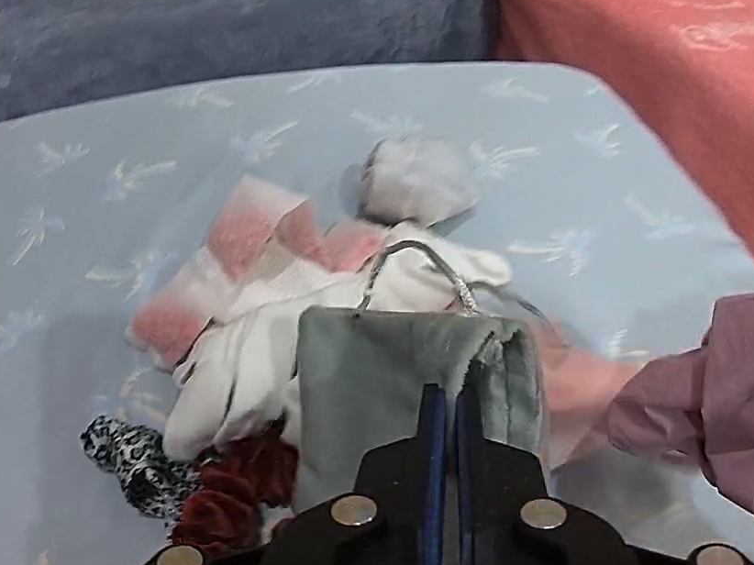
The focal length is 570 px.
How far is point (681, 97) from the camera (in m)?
0.52
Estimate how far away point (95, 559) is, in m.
0.18
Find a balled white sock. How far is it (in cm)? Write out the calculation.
Location: (416, 180)
Opposite edges: (416, 226), (424, 134)
Apparent span = √((424 - 416)² + (226 - 134)²) = 92 px
True span ≈ 5.2 cm
Depth = focal length · true span / apparent span = 570 · 5.2 / 92 = 32.2 cm
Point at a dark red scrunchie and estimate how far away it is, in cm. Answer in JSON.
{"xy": [238, 497], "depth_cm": 18.5}
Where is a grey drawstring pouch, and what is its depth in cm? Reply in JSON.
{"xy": [379, 381], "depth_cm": 14.3}
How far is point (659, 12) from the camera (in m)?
0.53
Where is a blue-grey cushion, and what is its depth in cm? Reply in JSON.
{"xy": [205, 16], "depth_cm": 50.7}
